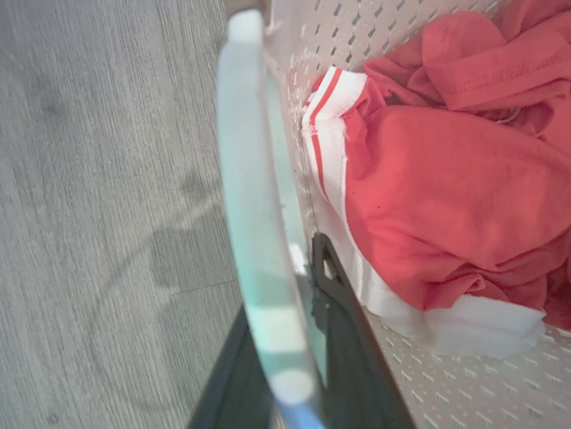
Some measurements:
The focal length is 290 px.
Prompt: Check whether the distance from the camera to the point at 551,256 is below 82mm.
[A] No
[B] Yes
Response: A

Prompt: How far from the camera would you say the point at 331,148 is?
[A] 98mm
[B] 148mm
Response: B

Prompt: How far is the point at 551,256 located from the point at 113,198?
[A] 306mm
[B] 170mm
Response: A

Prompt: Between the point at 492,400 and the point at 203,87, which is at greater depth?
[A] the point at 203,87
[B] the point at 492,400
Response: A

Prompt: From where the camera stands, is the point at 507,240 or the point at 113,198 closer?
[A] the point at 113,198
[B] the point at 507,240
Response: B

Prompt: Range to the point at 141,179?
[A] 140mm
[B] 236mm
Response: B

